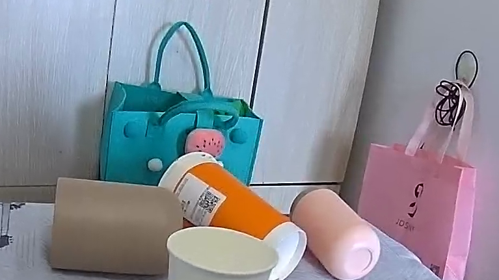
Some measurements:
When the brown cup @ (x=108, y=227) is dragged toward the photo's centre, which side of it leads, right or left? right
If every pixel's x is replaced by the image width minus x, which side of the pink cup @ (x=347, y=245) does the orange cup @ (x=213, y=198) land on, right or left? right
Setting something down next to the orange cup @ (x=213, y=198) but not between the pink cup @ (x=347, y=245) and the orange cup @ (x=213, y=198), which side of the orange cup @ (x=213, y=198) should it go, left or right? left
